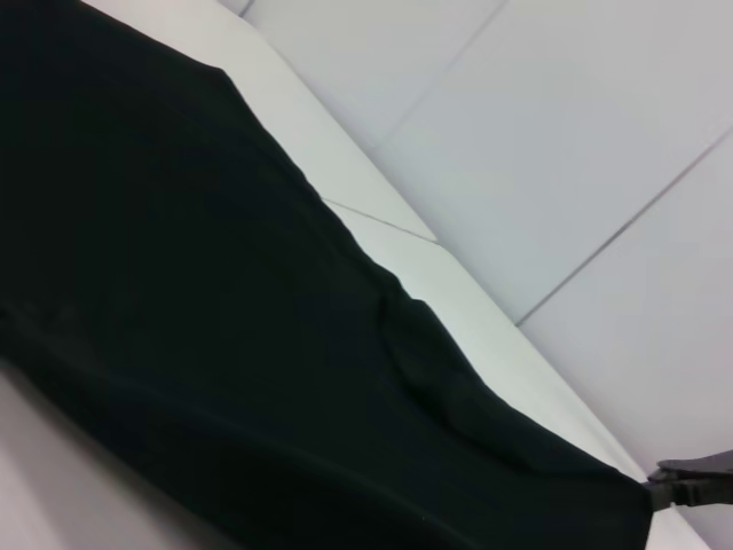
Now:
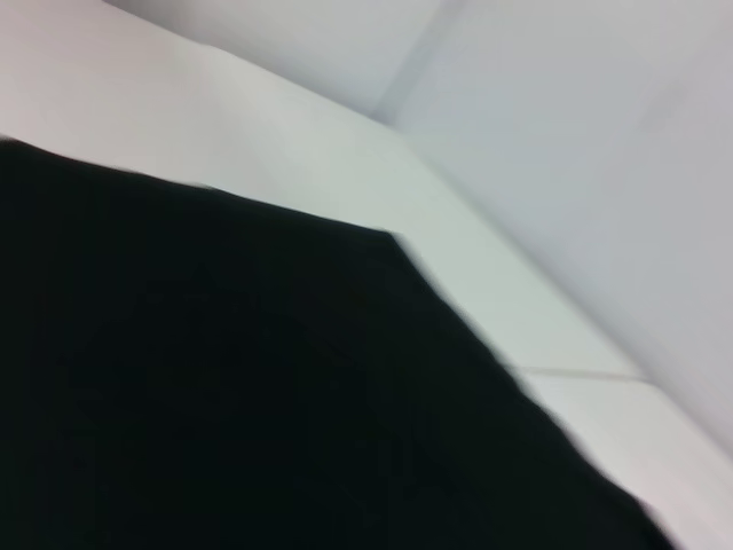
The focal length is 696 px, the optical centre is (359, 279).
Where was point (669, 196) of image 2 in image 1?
[481, 96]
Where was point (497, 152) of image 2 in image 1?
[342, 53]
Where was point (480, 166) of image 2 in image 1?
[327, 66]
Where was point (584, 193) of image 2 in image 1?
[414, 92]
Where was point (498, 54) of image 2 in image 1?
out of view
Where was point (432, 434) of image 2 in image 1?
[241, 204]
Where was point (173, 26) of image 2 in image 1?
out of view
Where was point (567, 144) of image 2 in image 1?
[402, 48]
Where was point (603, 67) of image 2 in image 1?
out of view
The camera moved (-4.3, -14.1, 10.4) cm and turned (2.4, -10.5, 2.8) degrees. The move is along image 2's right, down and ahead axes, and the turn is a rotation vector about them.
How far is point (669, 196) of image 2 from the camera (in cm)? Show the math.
In image 1: (481, 96)
Lens distortion: small
With the camera's turn undone = (481, 96) rotated by (-2.4, 10.5, -2.8) degrees = (607, 110)
Shift in y = 110 - 196 = -86 px
Pixels from centre = 110 - 279 = -169 px
Depth = (focal length * move down - pixels from centre * move ahead) / shift = (696 * (-14.1) - (-169) * 10.4) / (-86) = (-9813.6 - (-1757.6)) / (-86) = -8056 / (-86) = 93.7 cm
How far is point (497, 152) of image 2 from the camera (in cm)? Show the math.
In image 1: (342, 53)
Lens distortion: small
With the camera's turn undone = (342, 53) rotated by (-2.4, 10.5, -2.8) degrees = (459, 81)
Shift in y = 81 - 152 = -71 px
Pixels from centre = 81 - 279 = -198 px
Depth = (focal length * move down - pixels from centre * move ahead) / shift = (696 * (-14.1) - (-198) * 10.4) / (-71) = (-9813.6 - (-2059.2)) / (-71) = -7754.4 / (-71) = 109.2 cm
